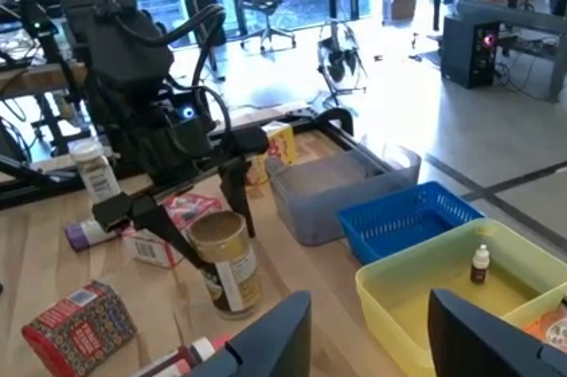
**How much approach distance remains between the fingertips and the yellow bin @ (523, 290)?**
13.2 inches

**How much approach distance remains between the fingertips and the tiny bottle @ (481, 254)?**
13.8 inches

**For the next grasp on the yellow bin, shift left or shift right?**
right

**From the jaws, how far left or right is the tiny bottle @ (481, 254)?**
right: 5.8 inches

